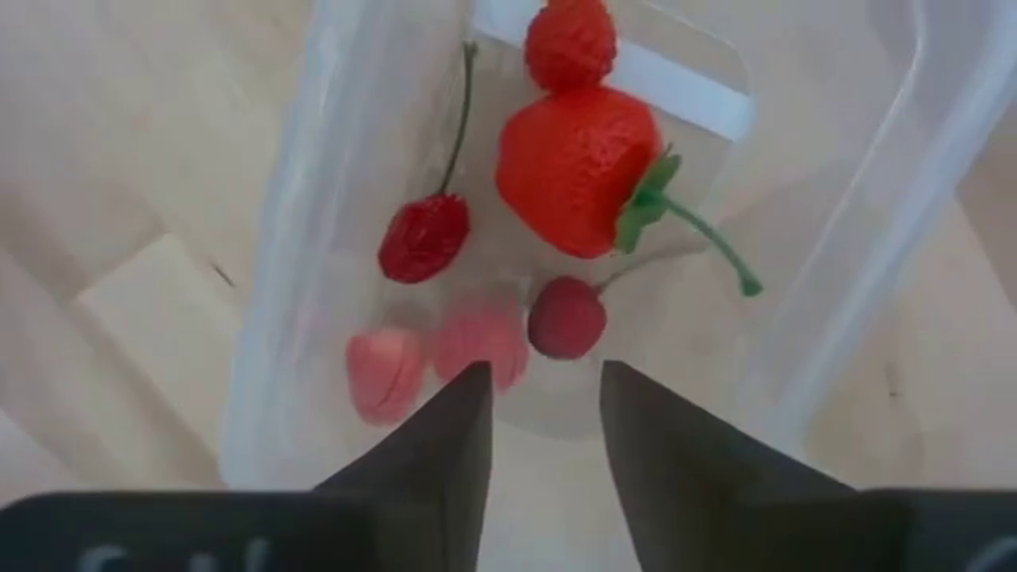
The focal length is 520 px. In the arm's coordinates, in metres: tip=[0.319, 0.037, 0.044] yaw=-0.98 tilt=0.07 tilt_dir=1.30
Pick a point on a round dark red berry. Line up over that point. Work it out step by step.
Round dark red berry: at (566, 318)
Where the gripper would land: (548, 306)
Offset right in the image: about 0.006 m
Offset up in the image: about -0.003 m
Image right, in the arm's axes = (cos(yaw), sin(yaw)) = (cos(-0.98), sin(-0.98)) = (0.557, -0.830)
Image up, in the arm's axes = (-sin(yaw), cos(yaw)) = (0.830, 0.557)
Move = offset right * image right + offset up * image up = 0.006 * (0.557, -0.830) + (-0.003) * (0.830, 0.557) = (0.001, -0.007) m
Target = tip + move = (0.319, 0.037) + (0.001, -0.007) = (0.320, 0.030) m
Distance to move = sqrt(0.001^2 + (-0.007)^2) = 0.007 m
Lined up before the move (within 0.02 m)? 0.007 < 0.02, so yes
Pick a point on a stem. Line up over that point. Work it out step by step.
Stem: at (460, 131)
Where the gripper would land: (548, 306)
Offset right in the image: about -0.026 m
Offset up in the image: about 0.050 m
Image right, in the arm's axes = (cos(yaw), sin(yaw)) = (cos(-0.98), sin(-0.98)) = (0.557, -0.830)
Image up, in the arm's axes = (-sin(yaw), cos(yaw)) = (0.830, 0.557)
Move = offset right * image right + offset up * image up = -0.026 * (0.557, -0.830) + 0.050 * (0.830, 0.557) = (0.027, 0.049) m
Target = tip + move = (0.319, 0.037) + (0.027, 0.049) = (0.346, 0.086) m
Distance to move = sqrt(0.027^2 + 0.049^2) = 0.056 m
Lined up before the move (within 0.02 m)? 0.056 >= 0.02, so no
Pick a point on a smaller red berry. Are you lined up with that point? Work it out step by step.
Smaller red berry: at (568, 42)
Where the gripper would land: (548, 306)
Offset right in the image: about 0.004 m
Offset up in the image: about 0.070 m
Image right, in the arm's axes = (cos(yaw), sin(yaw)) = (cos(-0.98), sin(-0.98)) = (0.557, -0.830)
Image up, in the arm's axes = (-sin(yaw), cos(yaw)) = (0.830, 0.557)
Move = offset right * image right + offset up * image up = 0.004 * (0.557, -0.830) + 0.070 * (0.830, 0.557) = (0.060, 0.036) m
Target = tip + move = (0.319, 0.037) + (0.060, 0.036) = (0.379, 0.073) m
Distance to move = sqrt(0.060^2 + 0.036^2) = 0.070 m
Lined up (within 0.02 m)? 0.070 >= 0.02, so no
